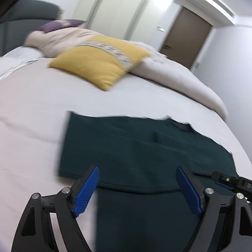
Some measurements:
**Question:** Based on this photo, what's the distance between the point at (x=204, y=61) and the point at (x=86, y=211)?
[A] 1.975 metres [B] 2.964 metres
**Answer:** [B]

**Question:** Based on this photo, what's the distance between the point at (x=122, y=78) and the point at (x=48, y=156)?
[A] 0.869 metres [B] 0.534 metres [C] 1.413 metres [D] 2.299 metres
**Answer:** [B]

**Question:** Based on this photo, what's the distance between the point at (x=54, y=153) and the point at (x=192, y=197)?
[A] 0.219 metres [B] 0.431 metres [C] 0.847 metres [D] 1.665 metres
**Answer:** [A]

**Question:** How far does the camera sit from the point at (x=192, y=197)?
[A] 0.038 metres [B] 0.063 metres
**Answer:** [B]

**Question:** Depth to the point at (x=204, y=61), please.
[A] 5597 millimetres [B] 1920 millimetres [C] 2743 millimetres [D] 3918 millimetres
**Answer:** [B]

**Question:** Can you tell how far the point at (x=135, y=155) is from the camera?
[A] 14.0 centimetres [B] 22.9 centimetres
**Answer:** [B]

